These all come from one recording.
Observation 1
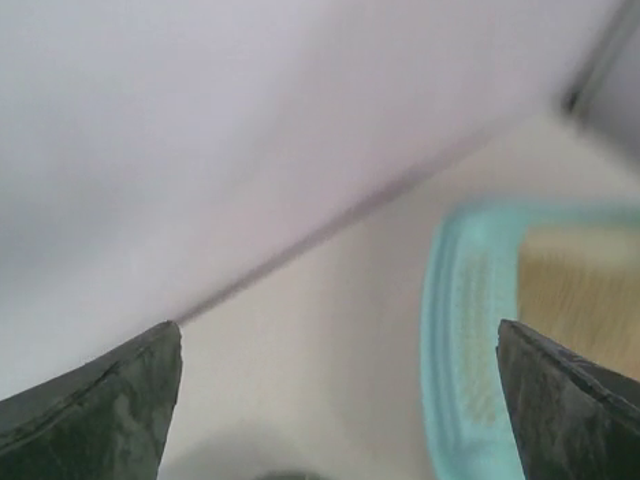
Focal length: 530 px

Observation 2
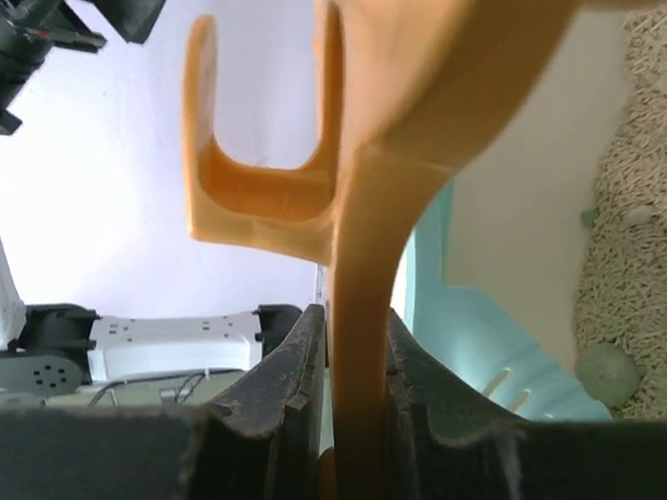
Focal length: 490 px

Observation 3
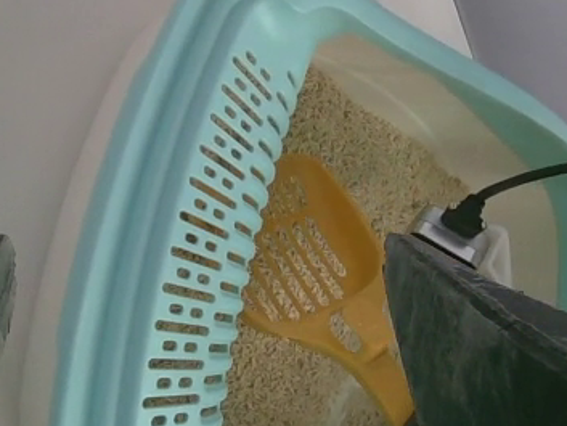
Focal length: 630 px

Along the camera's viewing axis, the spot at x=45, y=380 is 281 mm out.
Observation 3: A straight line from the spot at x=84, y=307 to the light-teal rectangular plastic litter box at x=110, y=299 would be 11 mm long.
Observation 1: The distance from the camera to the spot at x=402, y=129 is 579 mm.
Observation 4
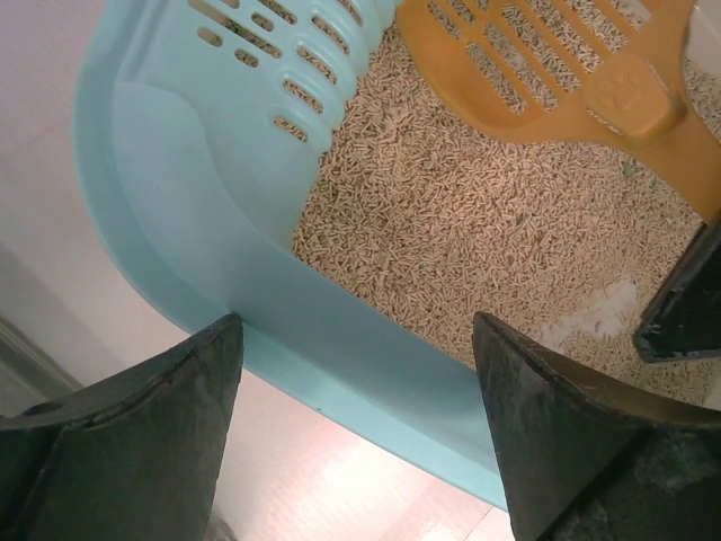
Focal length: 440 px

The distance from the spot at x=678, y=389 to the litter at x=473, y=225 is 214 mm.
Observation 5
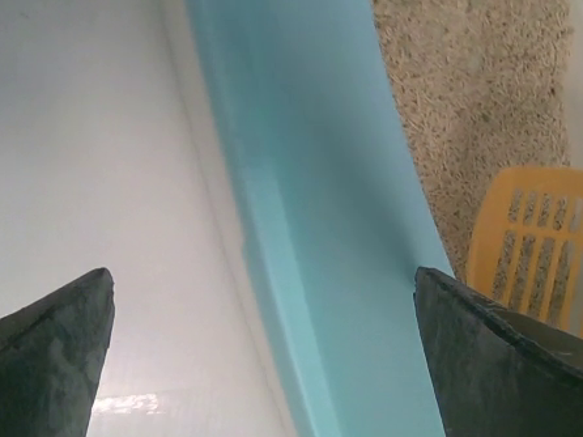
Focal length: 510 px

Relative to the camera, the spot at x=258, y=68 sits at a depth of 140 mm.
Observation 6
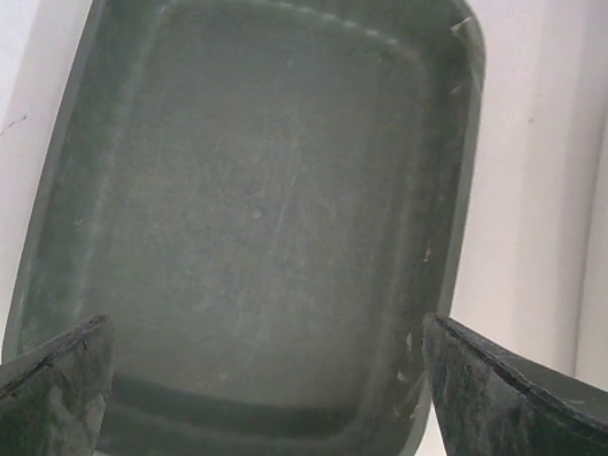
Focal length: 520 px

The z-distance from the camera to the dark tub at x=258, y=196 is 381 mm.
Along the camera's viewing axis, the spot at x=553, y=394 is 89 mm out.
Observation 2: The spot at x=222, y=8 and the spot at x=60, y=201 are 400 mm apart.
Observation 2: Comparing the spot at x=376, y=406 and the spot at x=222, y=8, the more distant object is the spot at x=222, y=8.
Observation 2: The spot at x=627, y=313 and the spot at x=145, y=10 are 431 mm apart.
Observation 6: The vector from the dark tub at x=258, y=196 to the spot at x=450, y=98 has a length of 152 mm.
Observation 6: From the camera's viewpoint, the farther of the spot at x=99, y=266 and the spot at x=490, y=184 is the spot at x=490, y=184.
